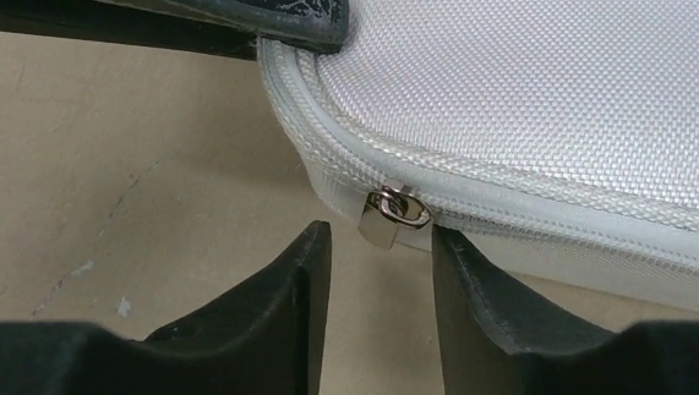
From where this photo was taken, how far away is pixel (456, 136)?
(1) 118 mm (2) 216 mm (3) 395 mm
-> 1
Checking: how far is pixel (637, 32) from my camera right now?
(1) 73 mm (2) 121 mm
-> 2
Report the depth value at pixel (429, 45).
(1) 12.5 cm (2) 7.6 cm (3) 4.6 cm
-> 1
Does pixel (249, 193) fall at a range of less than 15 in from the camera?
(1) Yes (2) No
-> 1
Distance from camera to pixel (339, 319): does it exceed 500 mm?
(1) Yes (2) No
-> 2
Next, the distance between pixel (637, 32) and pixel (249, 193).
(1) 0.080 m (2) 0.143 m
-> 2
